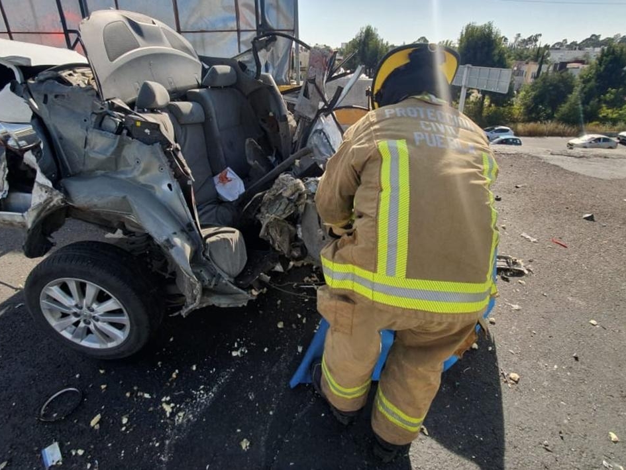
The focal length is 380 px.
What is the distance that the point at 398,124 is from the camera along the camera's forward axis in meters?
1.58

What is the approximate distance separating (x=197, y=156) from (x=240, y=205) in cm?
53

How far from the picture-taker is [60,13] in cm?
760

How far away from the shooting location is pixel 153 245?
2411mm

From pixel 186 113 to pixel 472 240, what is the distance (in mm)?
2215

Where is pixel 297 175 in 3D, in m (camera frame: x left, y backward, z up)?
(0.12, -2.97, 0.46)

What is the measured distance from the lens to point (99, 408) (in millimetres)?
2050

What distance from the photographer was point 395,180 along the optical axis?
1476 millimetres

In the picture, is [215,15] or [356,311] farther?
[215,15]

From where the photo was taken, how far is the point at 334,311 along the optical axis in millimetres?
1706

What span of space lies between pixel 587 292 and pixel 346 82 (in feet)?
8.73

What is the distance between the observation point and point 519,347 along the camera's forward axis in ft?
8.41

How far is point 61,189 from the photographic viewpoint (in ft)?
6.92

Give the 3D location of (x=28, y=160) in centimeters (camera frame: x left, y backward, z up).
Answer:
(174, -233, 45)

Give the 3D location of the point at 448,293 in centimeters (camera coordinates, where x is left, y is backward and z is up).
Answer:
(-54, -151, -23)

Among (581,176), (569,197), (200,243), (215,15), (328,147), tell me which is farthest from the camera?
(215,15)

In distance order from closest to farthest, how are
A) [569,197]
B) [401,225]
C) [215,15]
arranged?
[401,225] → [569,197] → [215,15]

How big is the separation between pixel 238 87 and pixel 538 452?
3.39 m

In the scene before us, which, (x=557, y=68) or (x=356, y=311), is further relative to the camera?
(x=557, y=68)

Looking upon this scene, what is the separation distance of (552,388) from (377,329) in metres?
1.40

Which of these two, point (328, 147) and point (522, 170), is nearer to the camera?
point (328, 147)

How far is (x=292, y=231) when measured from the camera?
2.56m

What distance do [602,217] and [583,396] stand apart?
10.7 feet
